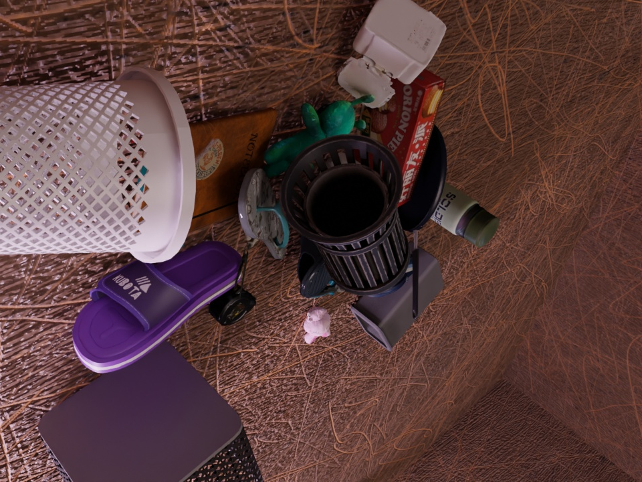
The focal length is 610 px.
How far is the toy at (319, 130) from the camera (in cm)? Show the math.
Endpoints: (264, 157), (373, 97)
Real span ~ 18.5 cm
Apparent span = sqrt((373 - 264)**2 + (157 - 97)**2) = 124 px
Distance from the camera = focal length * real span / apparent span = 610 * 18.5 / 124 = 91.0 cm
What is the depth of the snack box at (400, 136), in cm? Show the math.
Endpoints: (437, 75), (399, 204)
Real span ~ 22.5 cm
Apparent span = sqrt((437 - 399)**2 + (204 - 75)**2) = 134 px
Distance from the camera = focal length * real span / apparent span = 610 * 22.5 / 134 = 102.4 cm
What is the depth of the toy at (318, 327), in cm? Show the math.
Endpoints: (312, 306), (312, 342)
Real span ~ 7.8 cm
Apparent span = 342 - 306 = 36 px
Distance from the camera = focal length * real span / apparent span = 610 * 7.8 / 36 = 132.2 cm
